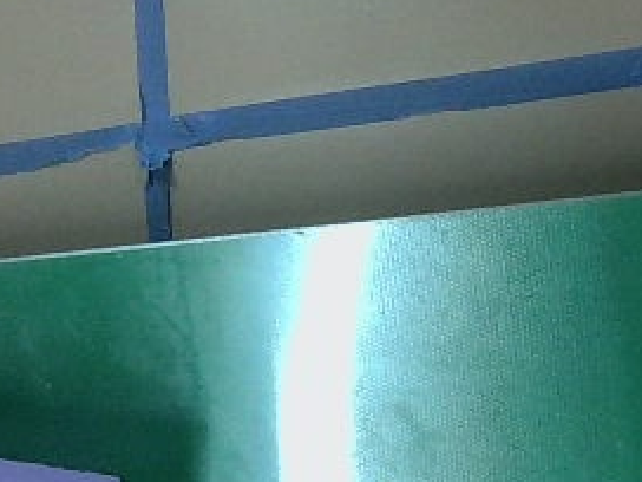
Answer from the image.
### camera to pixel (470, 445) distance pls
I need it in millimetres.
227 mm

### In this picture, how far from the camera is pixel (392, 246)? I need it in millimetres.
236 mm

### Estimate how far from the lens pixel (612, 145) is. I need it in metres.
0.285 m

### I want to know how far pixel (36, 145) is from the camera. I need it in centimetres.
36.3 cm

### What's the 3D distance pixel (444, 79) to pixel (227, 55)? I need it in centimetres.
6.9 cm

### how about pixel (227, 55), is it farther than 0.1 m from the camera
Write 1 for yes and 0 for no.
1

